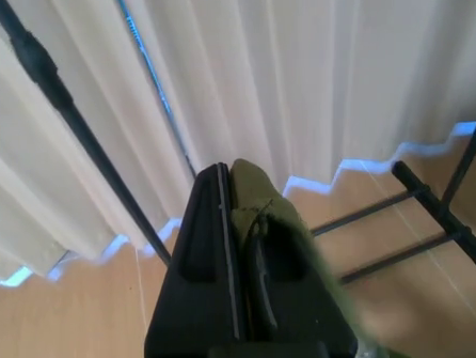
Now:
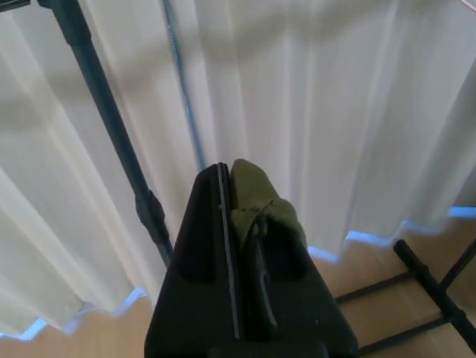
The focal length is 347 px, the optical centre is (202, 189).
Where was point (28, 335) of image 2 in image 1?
[14, 281]
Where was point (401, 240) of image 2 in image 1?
[400, 162]
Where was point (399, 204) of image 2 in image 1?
[391, 114]
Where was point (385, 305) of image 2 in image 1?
[382, 228]
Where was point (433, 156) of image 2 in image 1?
[423, 46]
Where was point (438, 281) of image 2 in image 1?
[439, 199]
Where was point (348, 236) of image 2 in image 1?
[341, 165]
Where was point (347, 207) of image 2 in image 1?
[329, 118]
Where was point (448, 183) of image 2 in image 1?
[446, 84]
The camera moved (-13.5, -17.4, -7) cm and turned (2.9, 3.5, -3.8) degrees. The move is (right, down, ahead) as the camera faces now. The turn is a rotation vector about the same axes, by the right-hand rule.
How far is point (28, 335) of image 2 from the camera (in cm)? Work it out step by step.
Match in image 1: (14, 281)
Lens distortion: small
Without the rotation = (14, 281) rotated by (-2.9, -3.5, 3.8) degrees = (-24, 290)
Parallax in x = -24 − 28 = -52 px
Pixels from centre = -24 − 202 = -226 px
Depth = (focal length × move right − pixels from centre × move ahead) ÷ parallax = (347 × (-13.5) − (-226) × (-7)) ÷ (-52) = (-4684.5 − 1582) ÷ (-52) = -6266.5 ÷ (-52) = 120.5 cm
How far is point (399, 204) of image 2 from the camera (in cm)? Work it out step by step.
Match in image 1: (391, 114)
Lens distortion: small
Without the rotation = (391, 114) rotated by (-2.9, -3.5, 3.8) degrees = (367, 146)
Parallax in y = 146 − 204 = -58 px
Pixels from centre = 146 − 189 = -43 px
Depth = (focal length × move down − pixels from centre × move ahead) ÷ parallax = (347 × (-17.4) − (-43) × (-7)) ÷ (-58) = (-6037.8 − 301) ÷ (-58) = -6338.8 ÷ (-58) = 109.3 cm
